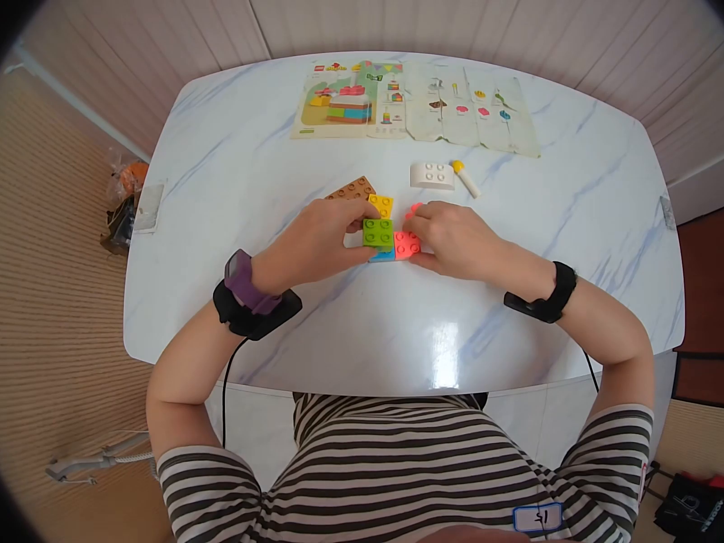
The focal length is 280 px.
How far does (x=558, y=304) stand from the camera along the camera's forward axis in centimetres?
22.0

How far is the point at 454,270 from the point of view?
264 millimetres

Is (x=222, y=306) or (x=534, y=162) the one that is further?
(x=534, y=162)

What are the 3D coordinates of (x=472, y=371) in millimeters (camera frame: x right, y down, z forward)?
(146, 132, 332)

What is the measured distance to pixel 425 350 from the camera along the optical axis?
336mm

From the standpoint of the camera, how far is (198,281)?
36.2cm

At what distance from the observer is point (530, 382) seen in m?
0.33

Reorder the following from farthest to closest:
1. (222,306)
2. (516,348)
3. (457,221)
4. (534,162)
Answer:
(534,162) > (516,348) > (457,221) > (222,306)

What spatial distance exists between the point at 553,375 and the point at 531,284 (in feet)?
0.69

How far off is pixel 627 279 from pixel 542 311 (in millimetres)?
303

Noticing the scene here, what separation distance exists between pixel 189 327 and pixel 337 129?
1.119 feet

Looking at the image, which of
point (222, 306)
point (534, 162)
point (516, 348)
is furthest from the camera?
point (534, 162)

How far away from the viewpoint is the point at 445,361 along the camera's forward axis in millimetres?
335

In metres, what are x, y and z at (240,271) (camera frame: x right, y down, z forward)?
(-0.101, 0.000, 0.216)

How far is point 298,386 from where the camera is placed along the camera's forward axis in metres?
0.34

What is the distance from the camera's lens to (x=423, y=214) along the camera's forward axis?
28.8 centimetres

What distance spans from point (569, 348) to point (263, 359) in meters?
0.45

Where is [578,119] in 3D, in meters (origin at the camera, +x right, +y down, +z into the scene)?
(0.440, -0.316, 0.377)

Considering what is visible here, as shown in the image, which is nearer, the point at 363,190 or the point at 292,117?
the point at 363,190

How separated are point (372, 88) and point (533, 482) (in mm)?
571

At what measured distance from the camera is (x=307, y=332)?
1.134 ft

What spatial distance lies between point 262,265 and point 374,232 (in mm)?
123

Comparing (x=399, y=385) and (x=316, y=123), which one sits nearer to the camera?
(x=399, y=385)
